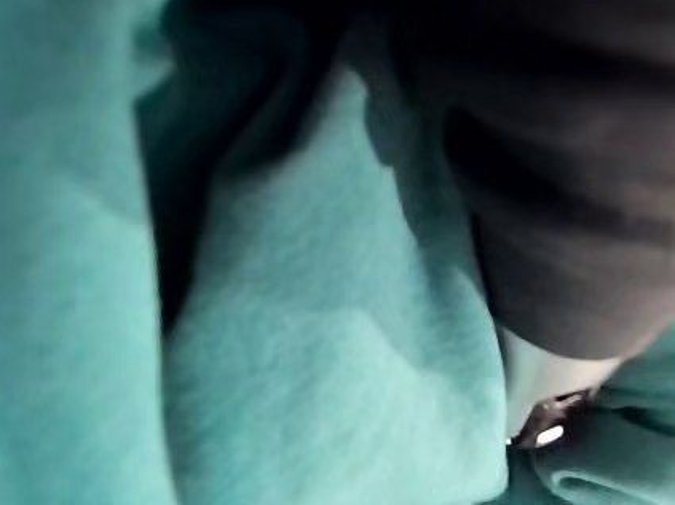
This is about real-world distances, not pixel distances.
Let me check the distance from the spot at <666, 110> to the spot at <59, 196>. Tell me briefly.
Best guess: 6.1 centimeters.

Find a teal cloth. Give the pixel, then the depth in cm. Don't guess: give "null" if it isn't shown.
<32, 282>, 4.9 centimeters

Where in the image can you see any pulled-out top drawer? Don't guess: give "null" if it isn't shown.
null

